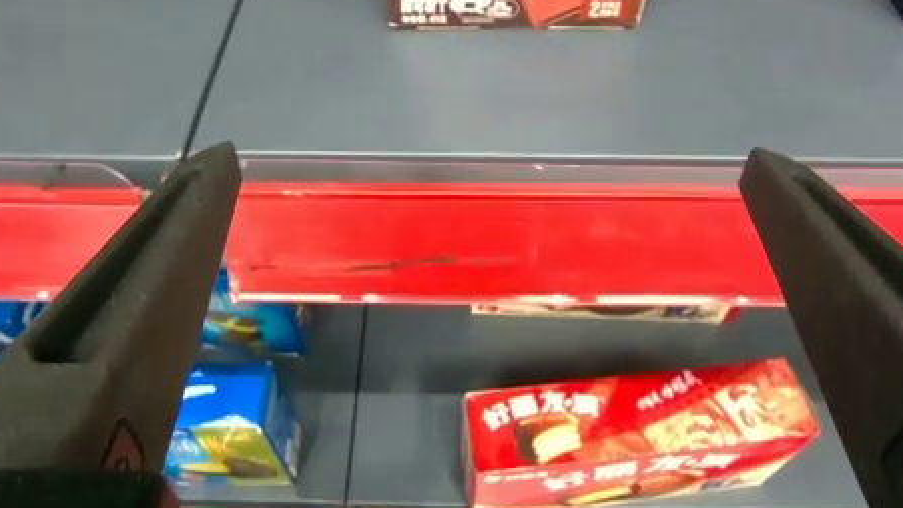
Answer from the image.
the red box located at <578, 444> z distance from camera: 443 mm
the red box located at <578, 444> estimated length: 244 mm
